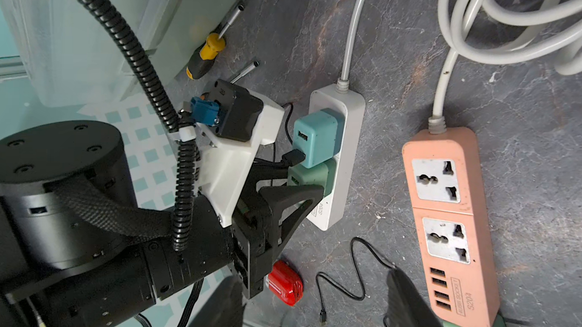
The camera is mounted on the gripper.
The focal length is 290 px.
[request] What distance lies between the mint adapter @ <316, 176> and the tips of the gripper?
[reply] approximately 0.194 m
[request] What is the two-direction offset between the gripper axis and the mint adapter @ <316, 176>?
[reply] 0.003 m to the right, then 0.073 m down
